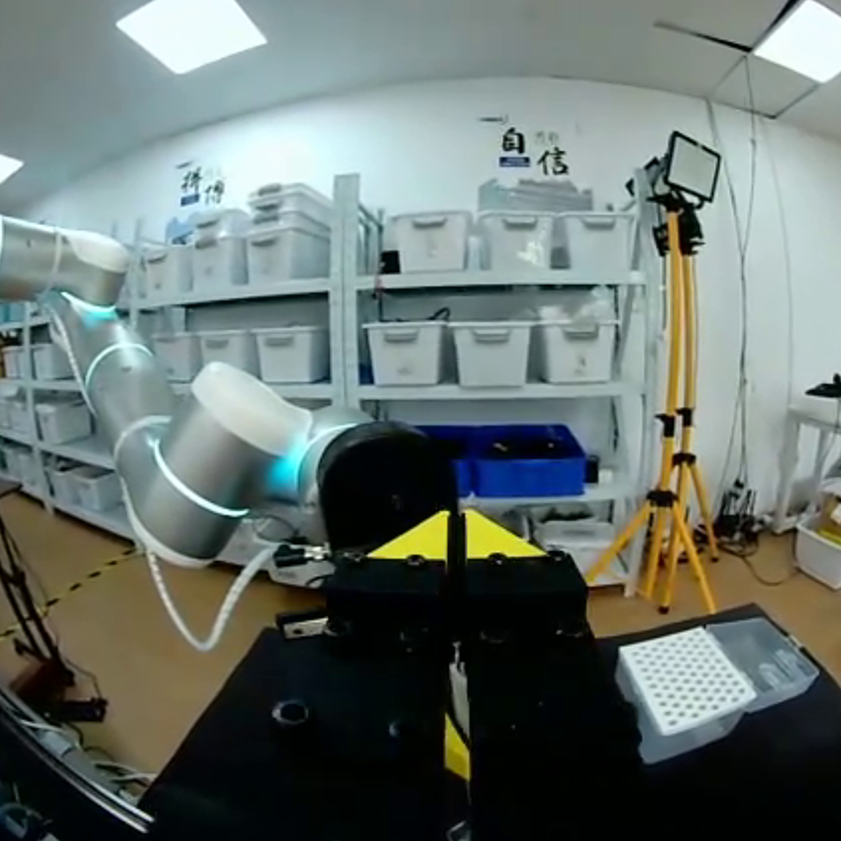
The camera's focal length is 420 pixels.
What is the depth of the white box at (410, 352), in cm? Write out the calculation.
Actual size: about 26.1 cm
Endpoints: (370, 352), (442, 352)
Size in the image = 442 - 370 = 72 px
Distance from the camera = focal length * actual size / size in the image = 420 * 26.1 / 72 = 152.2 cm
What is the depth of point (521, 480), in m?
1.496
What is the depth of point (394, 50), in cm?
171.8
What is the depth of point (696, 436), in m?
2.035
